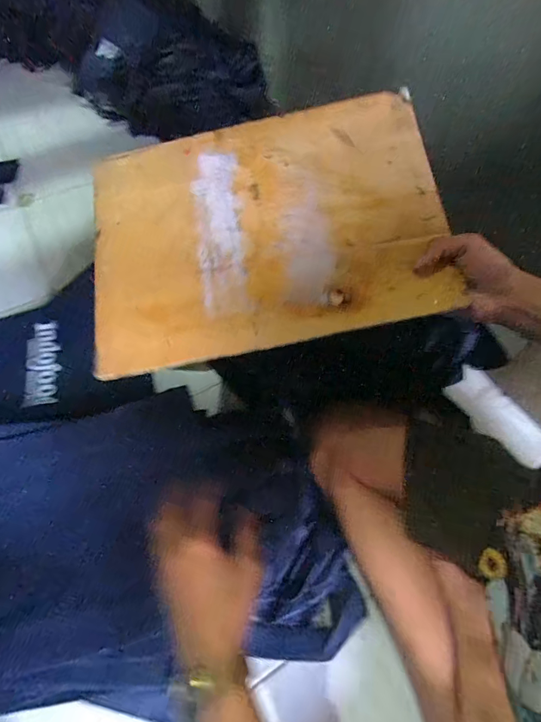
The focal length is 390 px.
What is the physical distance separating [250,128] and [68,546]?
579mm

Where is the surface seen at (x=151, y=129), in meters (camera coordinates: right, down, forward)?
(-0.417, -0.810, 1.287)

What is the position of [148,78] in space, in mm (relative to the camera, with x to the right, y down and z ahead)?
(-370, -862, 1107)

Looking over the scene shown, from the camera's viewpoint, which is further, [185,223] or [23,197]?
[23,197]

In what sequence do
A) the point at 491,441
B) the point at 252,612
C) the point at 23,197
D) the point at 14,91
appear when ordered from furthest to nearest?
the point at 14,91 > the point at 23,197 > the point at 491,441 > the point at 252,612

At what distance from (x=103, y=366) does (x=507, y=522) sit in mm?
425

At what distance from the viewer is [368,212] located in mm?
429

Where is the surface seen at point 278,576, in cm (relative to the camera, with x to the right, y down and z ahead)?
(0.8, 26.5, 51.7)

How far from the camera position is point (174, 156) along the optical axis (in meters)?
0.466

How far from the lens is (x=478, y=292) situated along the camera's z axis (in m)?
0.406

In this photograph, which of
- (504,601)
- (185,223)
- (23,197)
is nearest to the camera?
(504,601)

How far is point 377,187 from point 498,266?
15.3 cm

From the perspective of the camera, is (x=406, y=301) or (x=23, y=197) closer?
(x=406, y=301)

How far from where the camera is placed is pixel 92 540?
52.7cm

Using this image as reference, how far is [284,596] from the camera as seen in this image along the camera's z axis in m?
0.519

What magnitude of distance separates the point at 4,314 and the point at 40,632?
0.622 metres

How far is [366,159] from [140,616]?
1.984 feet

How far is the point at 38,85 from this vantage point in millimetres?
1487

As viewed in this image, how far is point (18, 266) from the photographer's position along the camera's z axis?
0.886 metres

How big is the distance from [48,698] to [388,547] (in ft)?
1.386

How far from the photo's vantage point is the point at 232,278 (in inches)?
16.80

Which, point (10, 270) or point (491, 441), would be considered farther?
point (10, 270)

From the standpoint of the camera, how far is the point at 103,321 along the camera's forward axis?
1.418ft
